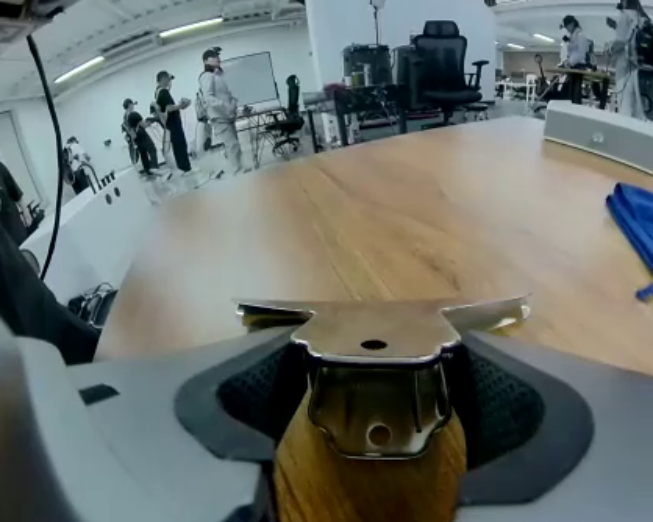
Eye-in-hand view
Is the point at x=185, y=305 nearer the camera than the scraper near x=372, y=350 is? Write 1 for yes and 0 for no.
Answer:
0
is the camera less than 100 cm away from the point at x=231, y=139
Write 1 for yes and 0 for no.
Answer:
0
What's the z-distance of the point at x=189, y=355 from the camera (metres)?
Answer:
0.085 m
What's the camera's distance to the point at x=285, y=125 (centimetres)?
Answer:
355.3 cm
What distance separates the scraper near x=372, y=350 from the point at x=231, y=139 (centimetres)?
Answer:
336.4 cm
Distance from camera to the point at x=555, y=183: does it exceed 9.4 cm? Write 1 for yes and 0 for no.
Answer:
1
